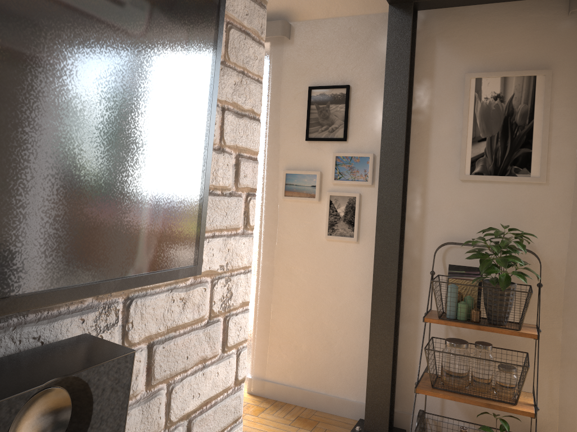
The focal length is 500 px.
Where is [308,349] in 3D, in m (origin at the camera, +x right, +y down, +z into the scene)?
(0.12, 0.94, 3.04)

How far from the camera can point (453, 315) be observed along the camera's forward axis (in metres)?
2.39

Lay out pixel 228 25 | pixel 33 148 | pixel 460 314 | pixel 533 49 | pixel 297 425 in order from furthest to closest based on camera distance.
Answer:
pixel 297 425 → pixel 533 49 → pixel 460 314 → pixel 228 25 → pixel 33 148

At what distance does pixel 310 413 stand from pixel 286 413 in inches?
5.6

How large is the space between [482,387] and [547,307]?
573mm

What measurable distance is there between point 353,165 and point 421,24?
88cm

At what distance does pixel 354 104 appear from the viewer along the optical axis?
9.72 feet

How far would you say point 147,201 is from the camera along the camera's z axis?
564 mm

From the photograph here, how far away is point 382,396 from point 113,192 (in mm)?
2509

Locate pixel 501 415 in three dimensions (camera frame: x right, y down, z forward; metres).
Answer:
(1.10, 1.15, 2.59)

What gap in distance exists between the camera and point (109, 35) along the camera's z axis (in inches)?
19.3

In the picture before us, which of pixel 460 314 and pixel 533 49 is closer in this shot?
pixel 460 314

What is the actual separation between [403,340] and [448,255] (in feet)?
1.80

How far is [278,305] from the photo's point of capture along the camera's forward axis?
313 cm

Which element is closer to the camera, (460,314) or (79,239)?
(79,239)

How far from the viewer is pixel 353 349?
9.59 ft

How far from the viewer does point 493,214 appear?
2629 mm

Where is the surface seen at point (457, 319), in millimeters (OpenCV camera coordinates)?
(812, 602, 2403)

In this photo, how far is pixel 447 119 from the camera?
108 inches

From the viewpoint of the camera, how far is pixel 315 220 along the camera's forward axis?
3042 millimetres

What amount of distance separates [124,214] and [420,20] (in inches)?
105

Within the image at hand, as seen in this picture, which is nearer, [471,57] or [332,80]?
[471,57]

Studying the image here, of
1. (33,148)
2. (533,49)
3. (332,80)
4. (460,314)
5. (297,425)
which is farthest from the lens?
(332,80)
